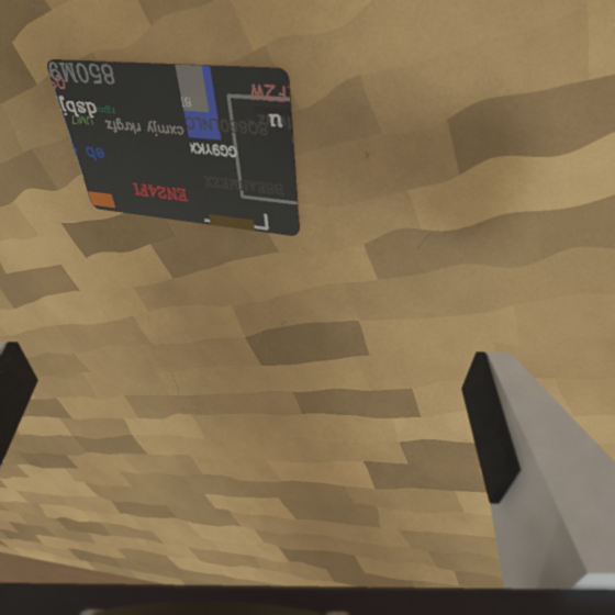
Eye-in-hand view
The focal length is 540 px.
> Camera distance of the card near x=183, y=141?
17.6cm.
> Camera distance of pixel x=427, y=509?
25.1cm.
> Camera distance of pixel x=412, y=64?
13.9cm.
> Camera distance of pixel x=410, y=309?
18.6cm.
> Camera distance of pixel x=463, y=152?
14.8cm.
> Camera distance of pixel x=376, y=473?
24.9cm.
